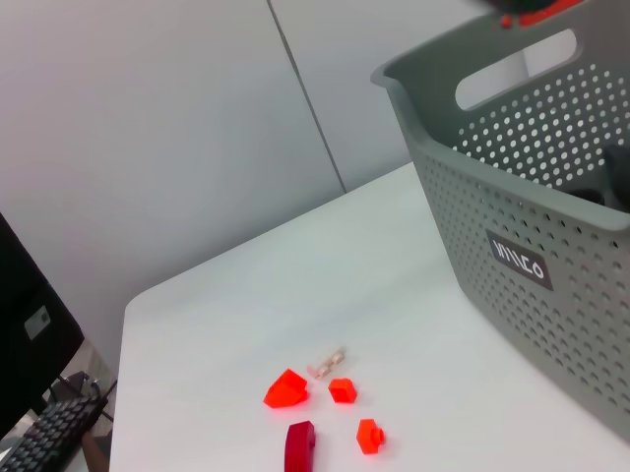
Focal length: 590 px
The surface at (173, 303) is at a depth of 27.3 inches.
From the surface at (156, 268) to the surface at (487, 71) it is 19.7 inches.
The surface at (317, 417) sits 17.1 inches from the camera.
The distance of the surface at (317, 417) from the surface at (477, 149) is about 9.7 inches.
The range from the camera to the surface at (40, 18) is 25.1 inches.
Comparing how far the surface at (477, 149) and the surface at (487, 71) are from the camera, the nearer is the surface at (477, 149).
The surface at (156, 268) has a depth from the camera of 30.7 inches.
